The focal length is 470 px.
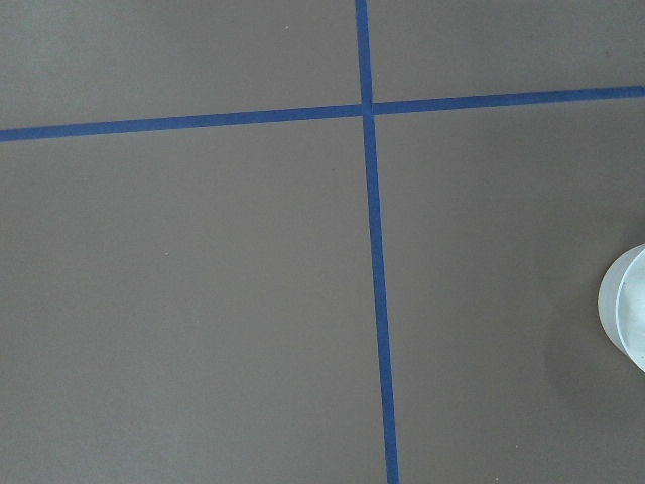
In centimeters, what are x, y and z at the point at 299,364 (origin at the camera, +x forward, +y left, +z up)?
(39.4, 1.9, -10.1)

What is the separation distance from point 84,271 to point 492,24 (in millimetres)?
401

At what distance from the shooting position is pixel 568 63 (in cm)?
39.4

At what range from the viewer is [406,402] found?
395mm

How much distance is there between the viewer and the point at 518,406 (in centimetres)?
39.5

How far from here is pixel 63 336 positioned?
1.289ft

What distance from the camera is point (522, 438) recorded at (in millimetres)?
395

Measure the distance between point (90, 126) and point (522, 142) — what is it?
363 millimetres

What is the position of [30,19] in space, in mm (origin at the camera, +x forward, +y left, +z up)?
(392, 246, 189)

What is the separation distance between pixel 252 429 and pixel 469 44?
1.216 feet

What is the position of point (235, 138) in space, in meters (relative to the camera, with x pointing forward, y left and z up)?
(0.393, 0.073, 0.089)

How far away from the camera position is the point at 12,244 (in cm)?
39.2

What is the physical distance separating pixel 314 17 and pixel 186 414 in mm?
350

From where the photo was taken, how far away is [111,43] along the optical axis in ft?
1.287

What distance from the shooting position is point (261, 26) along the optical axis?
39.3cm

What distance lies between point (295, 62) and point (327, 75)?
0.028 meters

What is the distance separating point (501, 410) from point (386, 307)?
0.429 feet

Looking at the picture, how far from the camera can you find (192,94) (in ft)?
1.288
